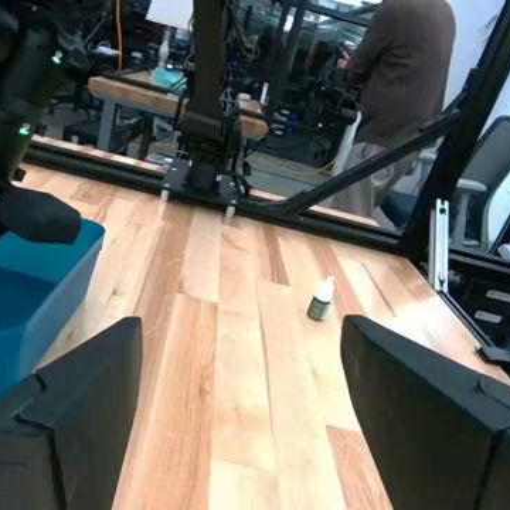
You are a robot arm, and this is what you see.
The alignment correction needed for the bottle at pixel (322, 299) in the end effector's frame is 0.113 m right and 0.150 m down.
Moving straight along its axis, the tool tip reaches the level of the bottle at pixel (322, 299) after 0.346 m.
